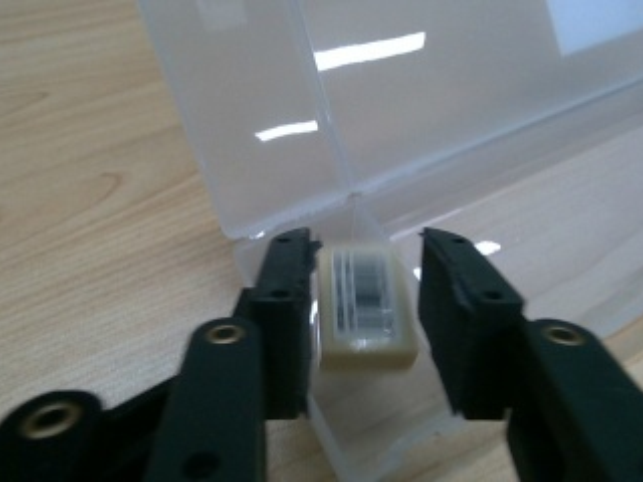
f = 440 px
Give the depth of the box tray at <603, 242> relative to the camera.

Around 0.157 m

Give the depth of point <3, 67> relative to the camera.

Around 0.204 m

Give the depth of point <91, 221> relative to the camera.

Around 0.155 m

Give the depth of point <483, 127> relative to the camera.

Around 0.159 m

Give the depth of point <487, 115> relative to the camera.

Around 0.159 m

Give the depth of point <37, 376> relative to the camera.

Around 0.124 m

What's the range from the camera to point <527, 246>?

Around 0.154 m

